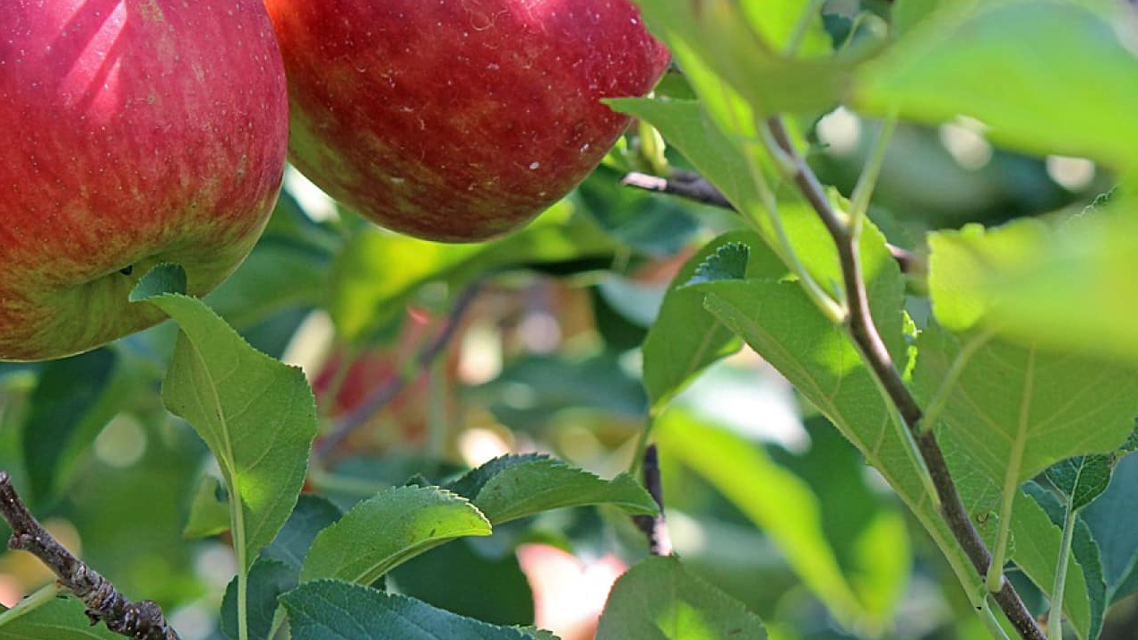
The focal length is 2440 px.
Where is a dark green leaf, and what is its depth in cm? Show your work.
Location: (241, 416)
Edge pixels: (161, 268), (285, 519)
Size in pixels = sqrt((285 - 161)^2 + (519 - 268)^2) = 280 px
True size ≈ 4.7 cm
Distance from the camera = focal length * true size / size in pixels = 2440 * 4.7 / 280 = 41.0 cm
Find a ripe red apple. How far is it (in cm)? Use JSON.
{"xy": [48, 116], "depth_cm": 38.8}
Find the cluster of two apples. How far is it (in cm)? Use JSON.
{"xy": [217, 80], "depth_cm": 40.2}
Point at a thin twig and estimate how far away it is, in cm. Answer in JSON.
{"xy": [898, 386], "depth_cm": 34.4}
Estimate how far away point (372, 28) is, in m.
0.431
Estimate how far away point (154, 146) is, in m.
0.395
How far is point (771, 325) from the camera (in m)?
0.364
